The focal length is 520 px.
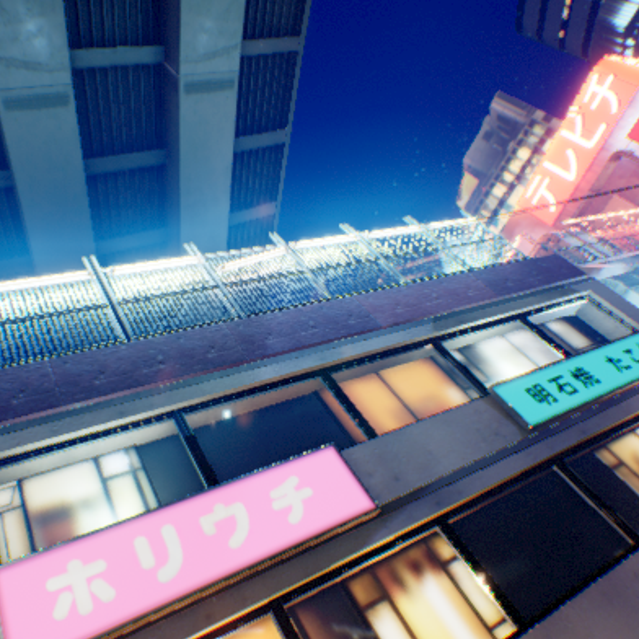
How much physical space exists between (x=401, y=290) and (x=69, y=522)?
311 inches

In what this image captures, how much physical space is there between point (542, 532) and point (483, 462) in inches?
56.7

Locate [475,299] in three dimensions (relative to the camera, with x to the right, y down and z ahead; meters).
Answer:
(3.35, -0.44, 12.11)

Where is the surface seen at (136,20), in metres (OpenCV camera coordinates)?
(-5.80, -9.35, 15.88)

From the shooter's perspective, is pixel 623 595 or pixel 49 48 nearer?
pixel 623 595

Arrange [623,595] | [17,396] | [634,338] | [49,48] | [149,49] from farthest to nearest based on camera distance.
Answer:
[149,49] > [49,48] > [634,338] > [623,595] > [17,396]

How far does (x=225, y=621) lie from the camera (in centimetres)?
565

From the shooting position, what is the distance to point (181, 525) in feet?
19.8

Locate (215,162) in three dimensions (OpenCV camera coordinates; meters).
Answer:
(-3.90, -5.78, 18.97)

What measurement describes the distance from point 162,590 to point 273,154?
19695 millimetres

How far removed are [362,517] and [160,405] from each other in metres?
3.25

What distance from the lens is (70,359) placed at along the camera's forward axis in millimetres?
7599

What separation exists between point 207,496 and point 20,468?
8.68 feet

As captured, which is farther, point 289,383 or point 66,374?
point 289,383

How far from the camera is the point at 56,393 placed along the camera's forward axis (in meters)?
7.06

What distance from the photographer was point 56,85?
46.7 ft

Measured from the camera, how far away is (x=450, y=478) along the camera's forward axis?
8.02 metres

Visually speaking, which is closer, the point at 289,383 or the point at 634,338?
the point at 289,383

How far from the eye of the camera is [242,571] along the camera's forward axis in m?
5.87

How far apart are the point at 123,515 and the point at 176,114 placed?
1433cm

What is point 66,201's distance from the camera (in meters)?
16.5

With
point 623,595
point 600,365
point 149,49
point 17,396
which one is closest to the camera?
point 17,396

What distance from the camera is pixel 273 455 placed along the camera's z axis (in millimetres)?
8187
